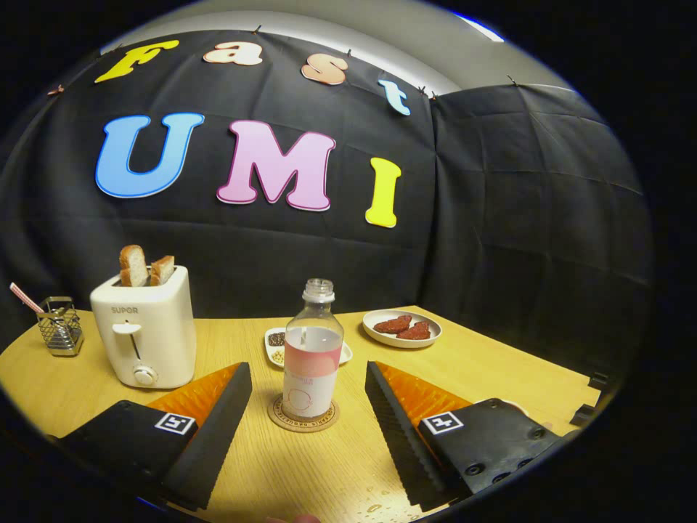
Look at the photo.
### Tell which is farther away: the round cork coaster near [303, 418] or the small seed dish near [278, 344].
The small seed dish.

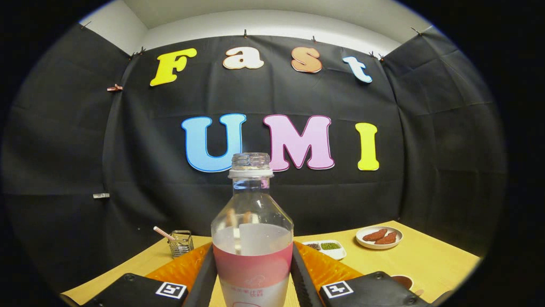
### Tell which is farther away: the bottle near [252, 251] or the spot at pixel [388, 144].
The spot at pixel [388, 144].

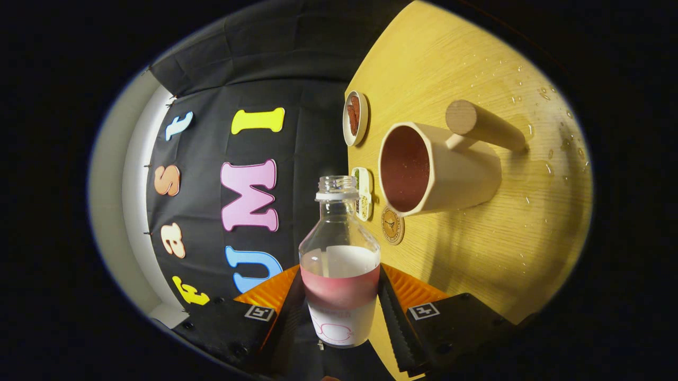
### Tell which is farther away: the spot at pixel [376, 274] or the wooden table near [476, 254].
The wooden table near [476, 254].

